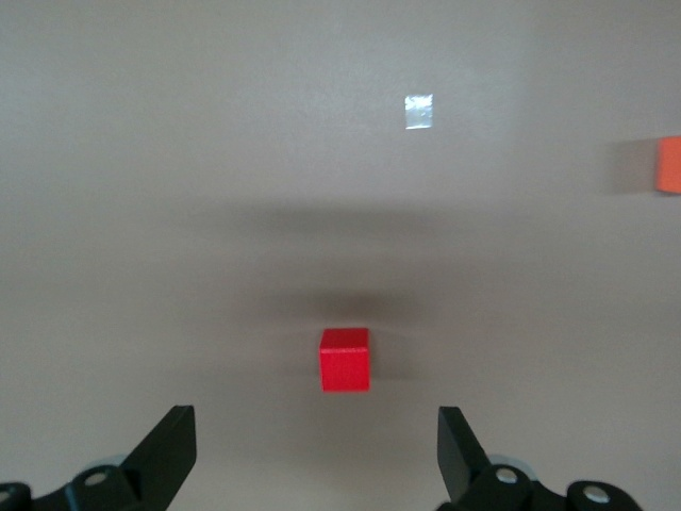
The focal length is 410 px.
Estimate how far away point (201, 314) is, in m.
0.451
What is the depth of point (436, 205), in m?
0.408
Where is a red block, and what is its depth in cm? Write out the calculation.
Position in the image: (346, 360)
Edges: (344, 328), (344, 392)
Span in pixels = 392 - 328 = 64 px
Real span ≈ 6.5 cm
Distance = focal length · real span / span in pixels = 410 · 6.5 / 64 = 41.6 cm
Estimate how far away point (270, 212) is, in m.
0.417
